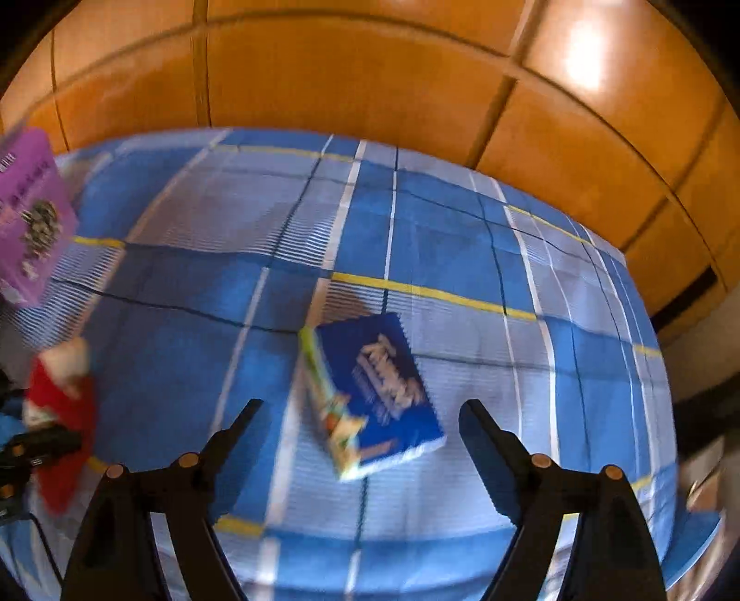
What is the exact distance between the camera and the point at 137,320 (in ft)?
0.458

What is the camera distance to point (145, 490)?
0.165ft

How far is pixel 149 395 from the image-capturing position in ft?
0.397

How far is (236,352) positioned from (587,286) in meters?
0.336

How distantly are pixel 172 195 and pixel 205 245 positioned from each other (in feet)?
0.287

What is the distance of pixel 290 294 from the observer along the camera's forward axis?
17.0 centimetres

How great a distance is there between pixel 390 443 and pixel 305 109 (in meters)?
0.372

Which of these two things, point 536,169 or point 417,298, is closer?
point 417,298

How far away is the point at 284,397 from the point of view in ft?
0.455

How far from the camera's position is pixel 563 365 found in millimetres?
181

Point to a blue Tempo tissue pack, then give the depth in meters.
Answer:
(379, 393), 0.123 meters

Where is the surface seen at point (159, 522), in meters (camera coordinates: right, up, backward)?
(-0.103, -0.101, -0.088)

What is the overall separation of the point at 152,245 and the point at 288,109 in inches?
9.81

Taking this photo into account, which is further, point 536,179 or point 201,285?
point 536,179

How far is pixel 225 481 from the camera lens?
0.223 ft

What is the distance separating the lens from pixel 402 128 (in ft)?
0.976

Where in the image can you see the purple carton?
[33,222]

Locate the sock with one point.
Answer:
[60, 397]

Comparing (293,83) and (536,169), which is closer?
(293,83)

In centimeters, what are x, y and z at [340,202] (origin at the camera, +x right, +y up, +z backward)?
(-1.9, 10.0, -22.1)
